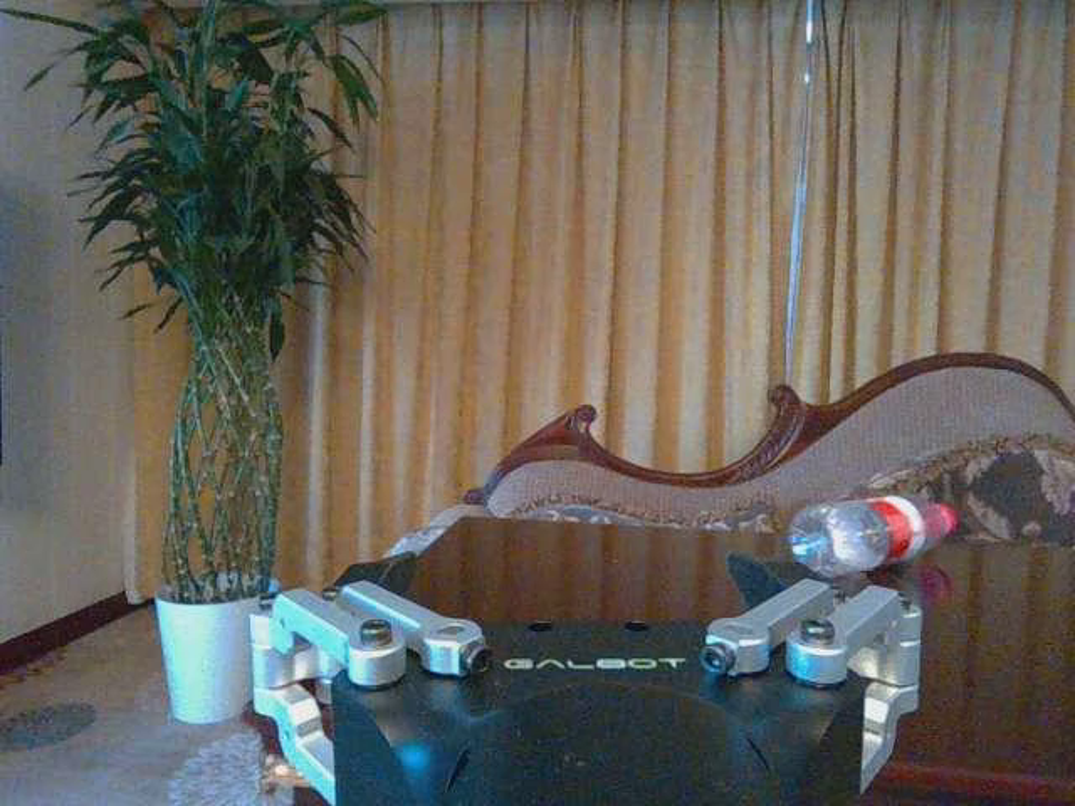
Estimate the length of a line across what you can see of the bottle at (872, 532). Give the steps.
Physical size: about 6.2 cm
Edges: (868, 499), (878, 567)
Size in the image = sqrt((878 - 868)^2 + (567 - 499)^2) = 69 px
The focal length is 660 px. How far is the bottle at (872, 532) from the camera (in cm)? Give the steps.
Distance from the camera = focal length * physical size / size in the image = 660 * 6.2 / 69 = 59.3 cm
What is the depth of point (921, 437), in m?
1.753
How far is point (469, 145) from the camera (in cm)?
244.5
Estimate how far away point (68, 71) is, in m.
2.225
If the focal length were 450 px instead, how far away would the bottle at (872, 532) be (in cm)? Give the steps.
Distance from the camera = focal length * physical size / size in the image = 450 * 6.2 / 69 = 40.4 cm
